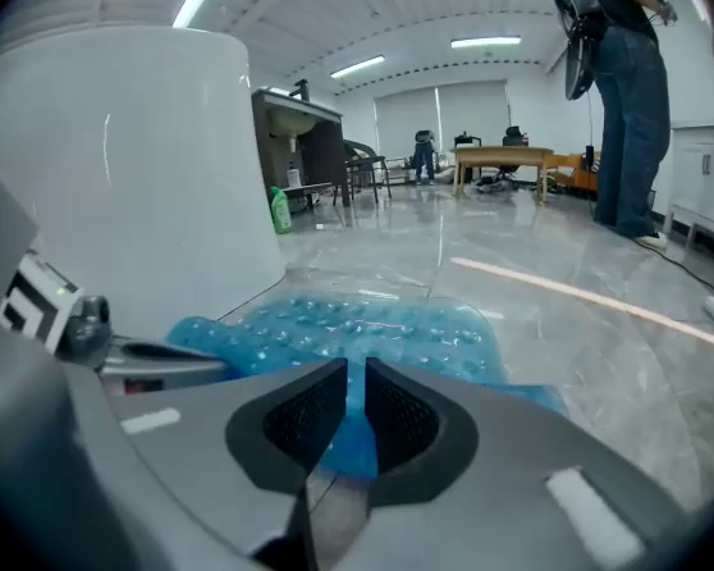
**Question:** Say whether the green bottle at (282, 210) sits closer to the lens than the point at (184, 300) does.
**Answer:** no

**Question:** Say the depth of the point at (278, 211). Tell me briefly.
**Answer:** Its depth is about 85.3 cm.

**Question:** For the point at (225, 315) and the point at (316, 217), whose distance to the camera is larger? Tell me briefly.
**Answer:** The point at (316, 217) is more distant.

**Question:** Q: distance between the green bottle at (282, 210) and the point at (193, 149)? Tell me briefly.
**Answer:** Somewhere around 65.2 cm.

